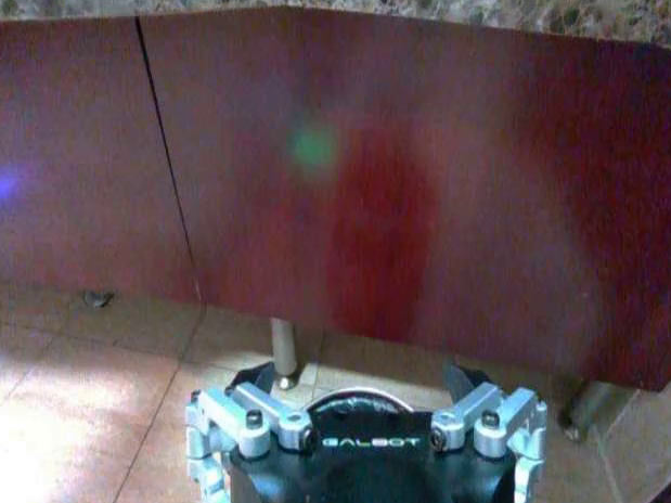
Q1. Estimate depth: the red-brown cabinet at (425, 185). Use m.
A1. 0.438 m from the camera.

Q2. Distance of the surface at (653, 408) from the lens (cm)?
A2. Depth: 56.5 cm.

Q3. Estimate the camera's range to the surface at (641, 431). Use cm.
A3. I'd say 58.4 cm.

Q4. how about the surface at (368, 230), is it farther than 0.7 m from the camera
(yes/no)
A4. no

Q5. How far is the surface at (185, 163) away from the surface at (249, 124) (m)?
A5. Around 0.111 m.

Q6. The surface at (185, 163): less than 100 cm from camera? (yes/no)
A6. yes

